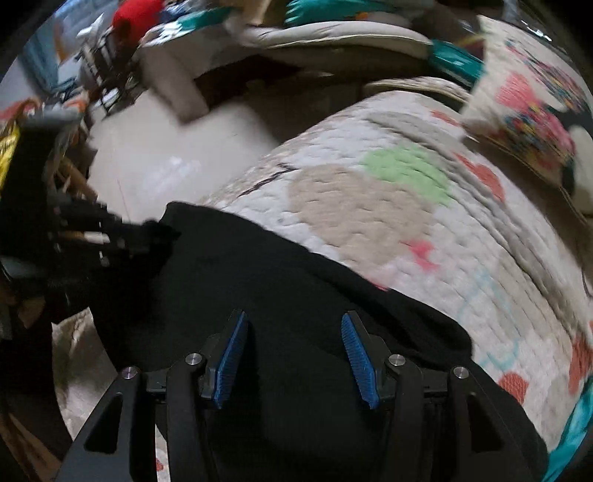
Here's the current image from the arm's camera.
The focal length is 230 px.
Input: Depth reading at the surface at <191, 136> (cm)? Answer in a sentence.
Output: That's 82 cm.
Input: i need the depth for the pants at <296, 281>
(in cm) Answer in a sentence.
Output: The camera is 15 cm from the pants at <296, 281>.
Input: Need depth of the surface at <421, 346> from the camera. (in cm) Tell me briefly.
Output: Somewhere near 12 cm.
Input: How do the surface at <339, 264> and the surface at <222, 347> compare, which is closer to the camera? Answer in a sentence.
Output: The closer one is the surface at <222, 347>.
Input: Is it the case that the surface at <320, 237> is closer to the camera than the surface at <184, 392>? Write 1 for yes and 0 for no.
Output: 0
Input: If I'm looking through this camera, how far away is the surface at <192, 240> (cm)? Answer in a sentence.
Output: The depth is 18 cm.
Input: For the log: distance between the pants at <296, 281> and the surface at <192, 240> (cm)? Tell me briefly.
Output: Estimated: 10 cm.
